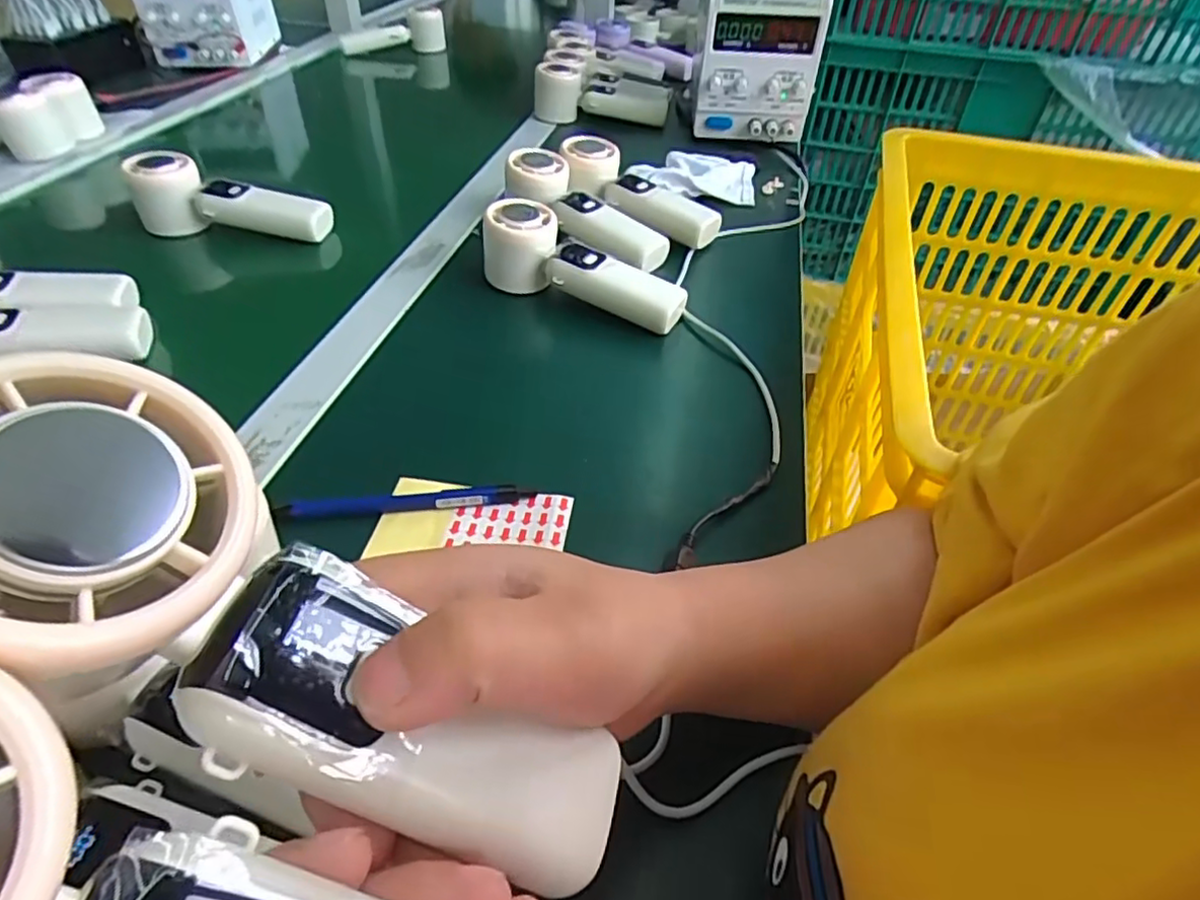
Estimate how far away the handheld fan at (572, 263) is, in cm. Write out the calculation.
Opposite edges: (482, 237), (687, 294)
Real size across the view: about 16.2 cm
Apparent size = sqrt((687 - 482)^2 + (294 - 237)^2) = 213 px
Focal length: about 640 px
Depth = focal length * real size / apparent size = 640 * 16.2 / 213 = 48.7 cm
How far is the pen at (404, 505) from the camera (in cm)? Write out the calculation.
Opposite edges: (273, 513), (537, 492)
Real size across the view: about 14.3 cm
Apparent size = sqrt((537 - 273)^2 + (513 - 492)^2) = 265 px
Depth = focal length * real size / apparent size = 640 * 14.3 / 265 = 34.5 cm
